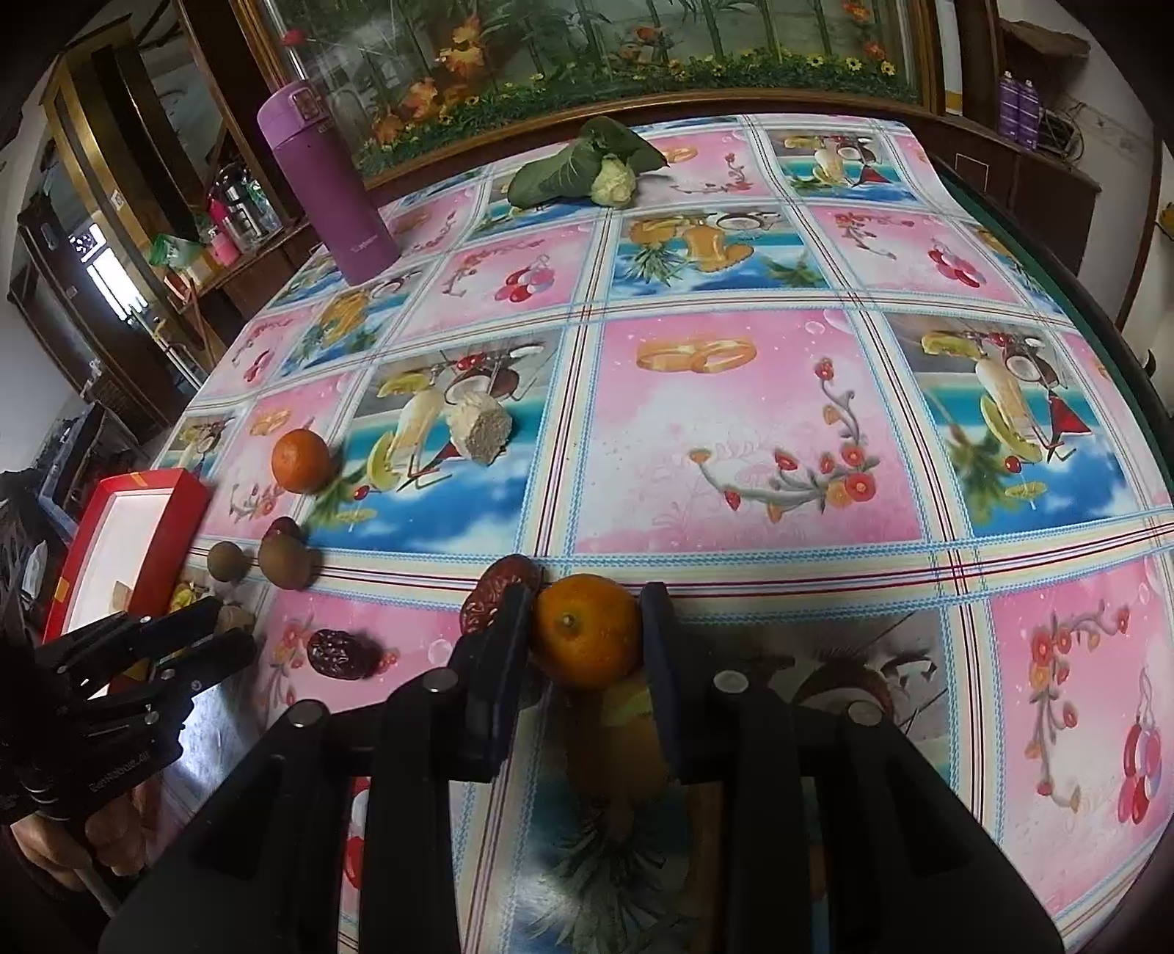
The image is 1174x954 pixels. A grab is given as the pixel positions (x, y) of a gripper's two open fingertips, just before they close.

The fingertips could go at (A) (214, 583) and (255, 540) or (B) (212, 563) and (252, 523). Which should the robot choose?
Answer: A

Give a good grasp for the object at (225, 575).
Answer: [[214, 584], [255, 542]]

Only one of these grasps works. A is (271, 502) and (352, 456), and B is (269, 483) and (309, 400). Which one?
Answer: A

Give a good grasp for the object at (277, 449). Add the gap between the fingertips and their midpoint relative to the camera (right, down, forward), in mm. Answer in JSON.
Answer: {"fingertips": [[277, 500], [347, 445]], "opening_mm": 53, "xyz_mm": [-144, -6, 209]}

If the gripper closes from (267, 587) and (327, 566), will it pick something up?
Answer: Yes

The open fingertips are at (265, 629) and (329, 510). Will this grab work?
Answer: Yes

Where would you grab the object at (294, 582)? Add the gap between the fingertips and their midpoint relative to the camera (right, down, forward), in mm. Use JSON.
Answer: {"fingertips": [[271, 615], [321, 523]], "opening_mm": 51, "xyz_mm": [-131, 39, 176]}

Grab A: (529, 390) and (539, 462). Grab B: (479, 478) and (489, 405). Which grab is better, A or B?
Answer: B

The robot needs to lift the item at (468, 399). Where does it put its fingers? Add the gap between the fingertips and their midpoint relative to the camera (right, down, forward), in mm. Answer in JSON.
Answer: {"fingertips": [[428, 485], [543, 393]], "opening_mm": 63, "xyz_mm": [-40, -20, 188]}

